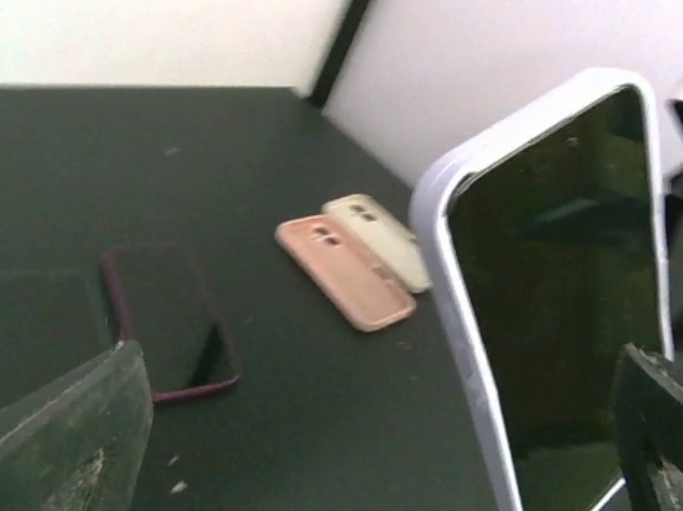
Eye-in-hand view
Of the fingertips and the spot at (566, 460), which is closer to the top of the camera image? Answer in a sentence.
The fingertips are nearer the top of the camera image than the spot at (566, 460).
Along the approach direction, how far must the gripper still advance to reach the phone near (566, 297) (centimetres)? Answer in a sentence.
The axial distance from the jaws to the phone near (566, 297) is 6.1 cm.
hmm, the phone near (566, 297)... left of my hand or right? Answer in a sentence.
Relative to the gripper, the phone near (566, 297) is on the right.
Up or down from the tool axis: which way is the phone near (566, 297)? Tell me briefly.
It's down in the gripper's frame.
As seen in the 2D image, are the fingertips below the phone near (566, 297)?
Yes.
